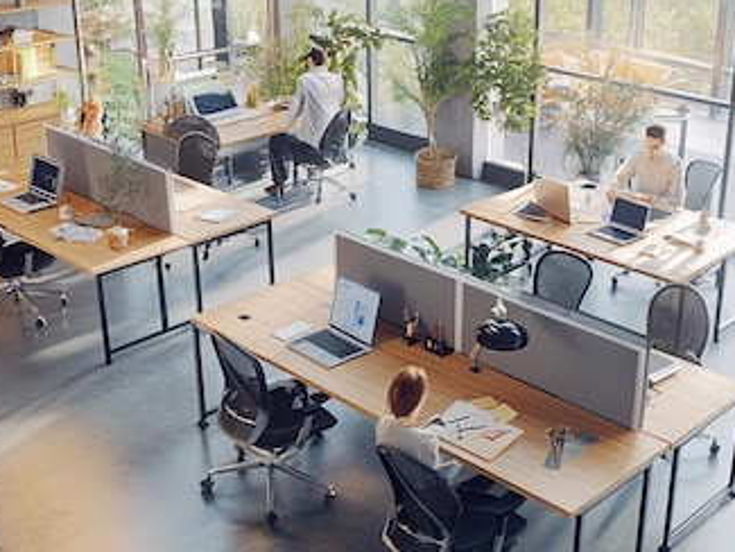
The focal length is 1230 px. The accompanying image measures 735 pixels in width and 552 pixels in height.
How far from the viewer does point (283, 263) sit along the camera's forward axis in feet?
31.8

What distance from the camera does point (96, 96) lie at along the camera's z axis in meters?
11.6

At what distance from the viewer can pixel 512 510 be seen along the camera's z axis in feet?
18.2

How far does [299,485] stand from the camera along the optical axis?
678 centimetres

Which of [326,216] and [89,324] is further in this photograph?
[326,216]

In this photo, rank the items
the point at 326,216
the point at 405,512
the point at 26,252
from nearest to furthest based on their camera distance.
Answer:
the point at 405,512
the point at 26,252
the point at 326,216

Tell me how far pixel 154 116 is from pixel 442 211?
2.95m

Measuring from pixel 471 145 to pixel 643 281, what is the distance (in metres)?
2.83

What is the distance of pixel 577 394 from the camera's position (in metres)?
6.08

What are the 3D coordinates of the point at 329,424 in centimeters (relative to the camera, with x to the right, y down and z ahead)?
(-21, 79, 655)

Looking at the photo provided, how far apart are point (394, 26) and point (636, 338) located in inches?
252

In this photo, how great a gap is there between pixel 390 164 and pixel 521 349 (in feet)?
19.6

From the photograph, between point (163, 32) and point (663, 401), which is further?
point (163, 32)

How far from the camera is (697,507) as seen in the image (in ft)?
21.1

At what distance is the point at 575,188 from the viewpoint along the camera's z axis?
9140 millimetres

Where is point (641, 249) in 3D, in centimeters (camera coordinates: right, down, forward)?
(180, -17, 806)

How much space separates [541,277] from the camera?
7521mm

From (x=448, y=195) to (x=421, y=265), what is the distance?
4.56 meters

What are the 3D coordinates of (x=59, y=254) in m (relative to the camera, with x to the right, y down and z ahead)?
(-2.04, -0.14, 8.21)

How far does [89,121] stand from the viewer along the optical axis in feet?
34.4

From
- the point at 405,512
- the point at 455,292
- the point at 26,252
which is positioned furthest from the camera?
the point at 26,252

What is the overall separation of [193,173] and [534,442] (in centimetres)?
505

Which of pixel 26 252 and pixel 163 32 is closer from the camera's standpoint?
pixel 26 252
